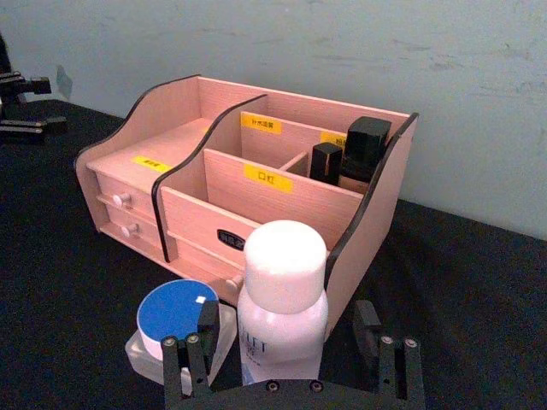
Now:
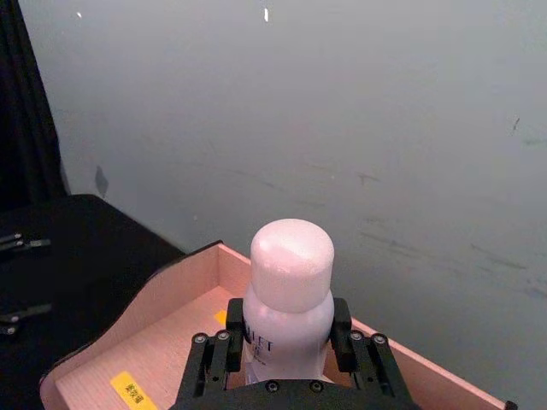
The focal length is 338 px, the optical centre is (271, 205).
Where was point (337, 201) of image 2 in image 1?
[292, 32]
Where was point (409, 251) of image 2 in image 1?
[350, 61]
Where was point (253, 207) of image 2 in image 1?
[221, 61]
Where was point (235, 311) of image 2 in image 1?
on the gripper
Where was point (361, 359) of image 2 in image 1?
on the gripper
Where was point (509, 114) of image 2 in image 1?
out of view
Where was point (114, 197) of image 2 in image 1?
[80, 96]
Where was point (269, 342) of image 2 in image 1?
moved
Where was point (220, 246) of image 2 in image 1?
[199, 78]
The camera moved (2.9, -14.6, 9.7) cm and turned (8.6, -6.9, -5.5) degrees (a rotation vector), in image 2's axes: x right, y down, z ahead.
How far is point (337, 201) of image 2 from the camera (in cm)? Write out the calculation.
Match in image 1: (292, 32)
Lens distortion: small
Corrected for the turn = (292, 32) rotated by (-8.6, 6.9, 5.5) degrees = (344, 94)
Disparity in y = 94 - 201 = -107 px
Pixels from centre = 94 - 205 = -111 px
Depth = (focal length * move down - pixels from centre * move ahead) / disparity = (338 * (-14.6) - (-111) * 9.7) / (-107) = (-4934.8 - (-1076.7)) / (-107) = -3858.1 / (-107) = 36.1 cm
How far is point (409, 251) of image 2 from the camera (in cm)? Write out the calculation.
Match in image 1: (350, 61)
Lens distortion: small
Corrected for the turn = (350, 61) rotated by (-8.6, 6.9, 5.5) degrees = (400, 123)
Disparity in y = 123 - 251 = -128 px
Pixels from centre = 123 - 205 = -82 px
Depth = (focal length * move down - pixels from centre * move ahead) / disparity = (338 * (-14.6) - (-82) * 9.7) / (-128) = (-4934.8 - (-795.4)) / (-128) = -4139.4 / (-128) = 32.3 cm
